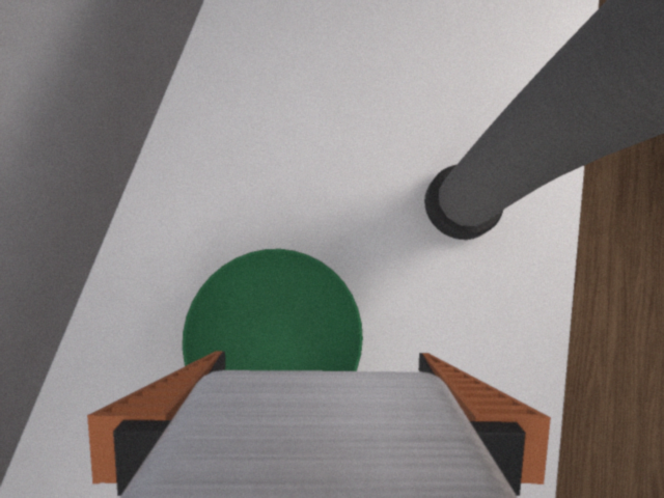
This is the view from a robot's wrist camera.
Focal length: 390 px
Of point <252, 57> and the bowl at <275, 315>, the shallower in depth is the bowl at <275, 315>.
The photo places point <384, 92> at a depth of 505 mm.
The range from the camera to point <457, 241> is 460 mm.
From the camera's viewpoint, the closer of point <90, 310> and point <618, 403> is point <90, 310>.
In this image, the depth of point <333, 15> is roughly 531 mm.
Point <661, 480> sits 1177 mm from the camera.
